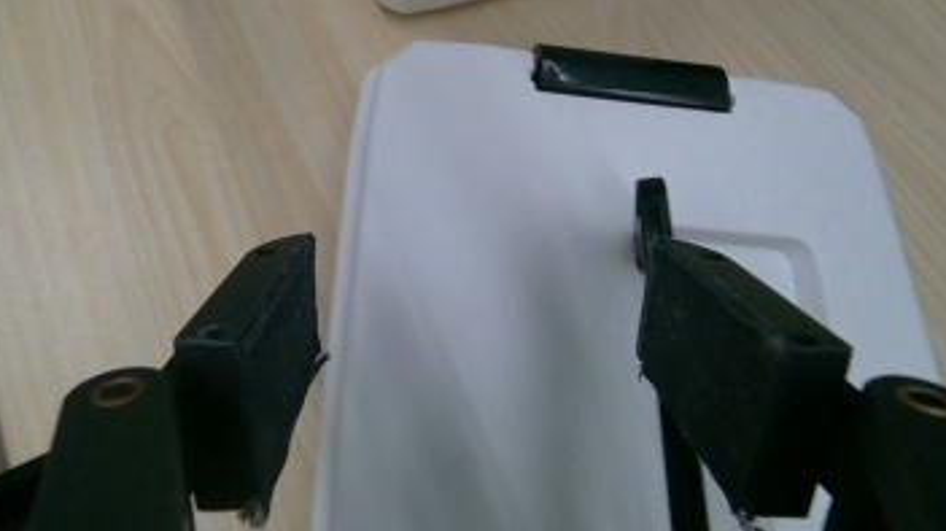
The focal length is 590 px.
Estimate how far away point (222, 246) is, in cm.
18.5
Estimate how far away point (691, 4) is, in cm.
25.0
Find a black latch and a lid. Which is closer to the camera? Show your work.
Black latch: at (632, 76), depth ≈ 19.2 cm
Lid: at (526, 314), depth ≈ 16.2 cm
Comparison: 16.2 < 19.2
Closer: lid
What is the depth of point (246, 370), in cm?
7.0
